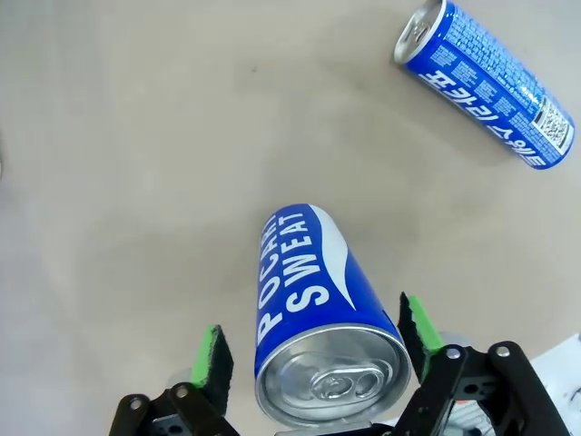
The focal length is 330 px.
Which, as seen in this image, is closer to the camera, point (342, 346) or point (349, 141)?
point (342, 346)

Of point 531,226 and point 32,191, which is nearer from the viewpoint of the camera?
point 32,191

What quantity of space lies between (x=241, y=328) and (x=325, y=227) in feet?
0.428

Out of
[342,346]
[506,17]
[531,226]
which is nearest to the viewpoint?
[342,346]

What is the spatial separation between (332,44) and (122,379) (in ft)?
1.063

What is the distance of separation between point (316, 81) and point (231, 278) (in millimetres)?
144

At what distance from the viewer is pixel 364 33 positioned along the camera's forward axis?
18.0cm

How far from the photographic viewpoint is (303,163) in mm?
206

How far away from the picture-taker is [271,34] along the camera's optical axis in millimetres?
177

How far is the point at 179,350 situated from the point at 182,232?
0.106m

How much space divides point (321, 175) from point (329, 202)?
0.060 feet

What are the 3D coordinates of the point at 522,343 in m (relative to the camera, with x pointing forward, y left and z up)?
(0.286, -0.258, -0.135)

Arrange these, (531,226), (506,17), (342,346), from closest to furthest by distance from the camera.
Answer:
(342,346), (506,17), (531,226)

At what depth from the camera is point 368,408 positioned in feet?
0.320

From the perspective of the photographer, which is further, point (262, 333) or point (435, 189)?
point (435, 189)

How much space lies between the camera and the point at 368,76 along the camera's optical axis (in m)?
0.190

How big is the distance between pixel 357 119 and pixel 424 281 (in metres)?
0.135

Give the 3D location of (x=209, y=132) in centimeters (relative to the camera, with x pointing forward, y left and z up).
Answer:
(19.5, 5.1, 5.6)

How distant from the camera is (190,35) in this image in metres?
0.173

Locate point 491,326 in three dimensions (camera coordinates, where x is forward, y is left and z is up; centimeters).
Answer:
(27.0, -19.6, -10.1)

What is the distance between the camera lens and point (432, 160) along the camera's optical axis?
211 millimetres

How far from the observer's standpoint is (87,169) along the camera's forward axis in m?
0.194

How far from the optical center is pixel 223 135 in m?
0.196
